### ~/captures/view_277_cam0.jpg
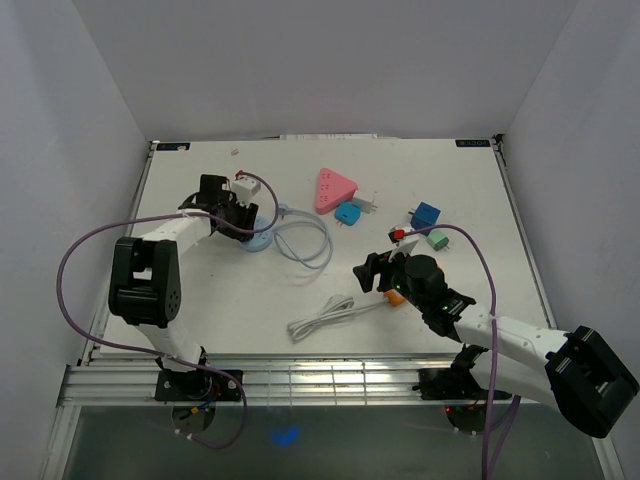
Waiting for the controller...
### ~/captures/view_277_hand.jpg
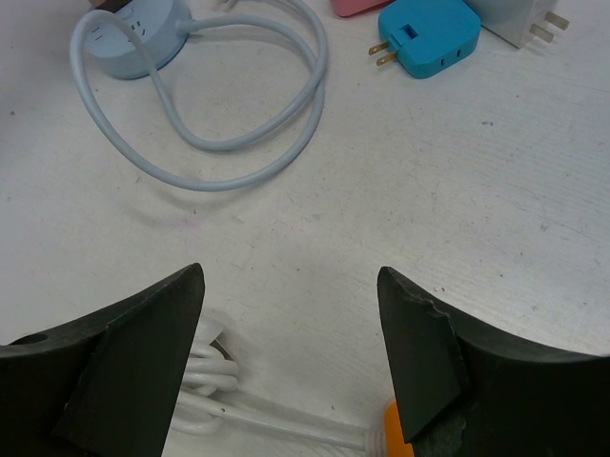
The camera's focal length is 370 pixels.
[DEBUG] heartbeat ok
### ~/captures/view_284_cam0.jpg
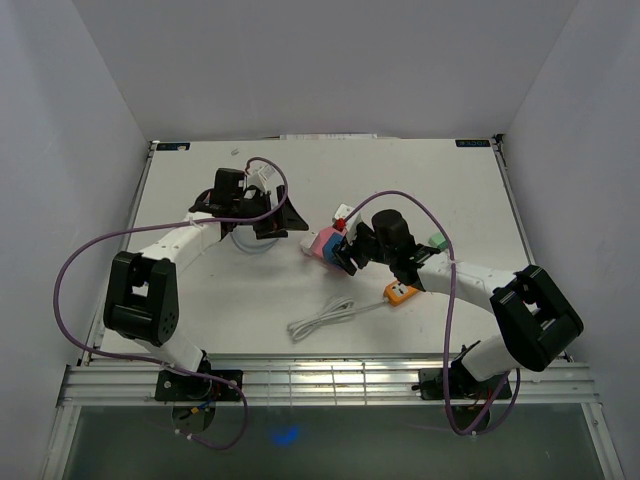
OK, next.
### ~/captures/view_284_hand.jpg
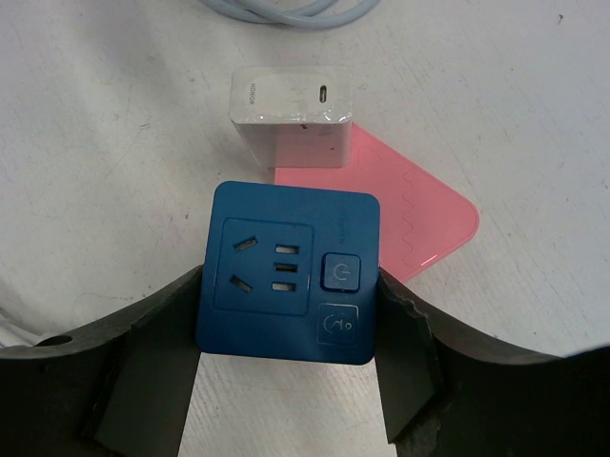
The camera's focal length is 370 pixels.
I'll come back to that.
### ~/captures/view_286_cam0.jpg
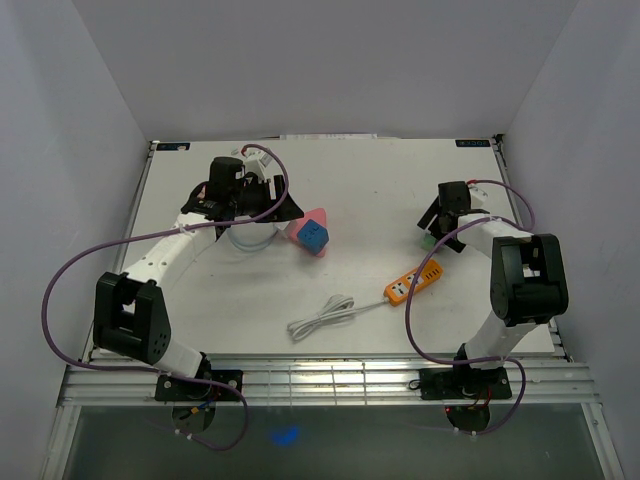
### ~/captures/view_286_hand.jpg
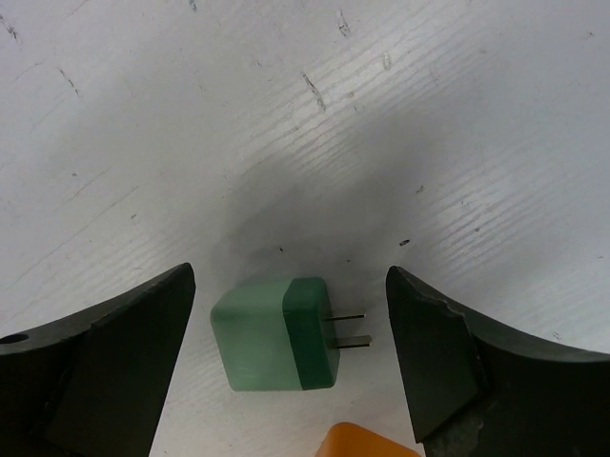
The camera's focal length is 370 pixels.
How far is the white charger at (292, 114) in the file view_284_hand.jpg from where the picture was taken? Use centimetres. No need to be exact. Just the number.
16
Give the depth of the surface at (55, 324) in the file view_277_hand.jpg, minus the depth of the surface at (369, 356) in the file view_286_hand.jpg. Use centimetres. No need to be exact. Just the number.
12
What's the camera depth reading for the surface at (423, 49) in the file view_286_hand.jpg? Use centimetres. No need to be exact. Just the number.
13
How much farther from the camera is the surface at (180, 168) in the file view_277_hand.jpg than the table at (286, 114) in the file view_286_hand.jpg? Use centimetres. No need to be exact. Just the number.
16
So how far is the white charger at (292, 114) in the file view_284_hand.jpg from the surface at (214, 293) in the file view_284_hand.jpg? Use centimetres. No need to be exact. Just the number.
9
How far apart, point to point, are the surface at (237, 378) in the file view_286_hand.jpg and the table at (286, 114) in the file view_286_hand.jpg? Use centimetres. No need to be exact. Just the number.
11
